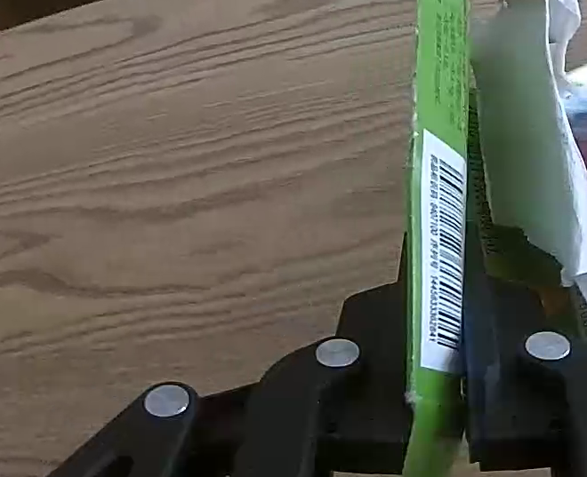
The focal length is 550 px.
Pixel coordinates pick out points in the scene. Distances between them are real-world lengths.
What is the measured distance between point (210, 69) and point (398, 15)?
11.1cm

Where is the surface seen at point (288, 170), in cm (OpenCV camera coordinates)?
(-0.2, -3.0, 24.5)

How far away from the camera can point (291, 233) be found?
0.229m

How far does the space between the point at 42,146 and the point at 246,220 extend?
135 mm

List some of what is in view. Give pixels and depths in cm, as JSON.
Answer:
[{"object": "flattened green carton", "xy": [440, 173], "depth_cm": 9.1}]

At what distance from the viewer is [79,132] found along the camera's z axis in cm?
28.0

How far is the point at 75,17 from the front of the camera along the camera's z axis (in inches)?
13.33

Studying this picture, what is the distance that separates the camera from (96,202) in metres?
0.254

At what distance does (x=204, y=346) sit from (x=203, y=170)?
0.085 m

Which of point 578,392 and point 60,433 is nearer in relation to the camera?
point 578,392

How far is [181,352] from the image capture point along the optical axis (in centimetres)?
21.1

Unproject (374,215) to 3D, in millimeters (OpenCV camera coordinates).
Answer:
(34, -10, 226)

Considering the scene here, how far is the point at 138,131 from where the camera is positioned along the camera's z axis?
0.898 ft

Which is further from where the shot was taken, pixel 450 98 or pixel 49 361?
pixel 49 361

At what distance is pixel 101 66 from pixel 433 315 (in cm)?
28.6

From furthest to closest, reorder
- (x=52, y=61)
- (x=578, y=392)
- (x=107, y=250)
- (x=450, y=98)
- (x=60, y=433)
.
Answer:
(x=52, y=61) → (x=107, y=250) → (x=60, y=433) → (x=450, y=98) → (x=578, y=392)

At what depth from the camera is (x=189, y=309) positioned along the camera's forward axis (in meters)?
0.219

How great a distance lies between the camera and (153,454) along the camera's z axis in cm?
6.8
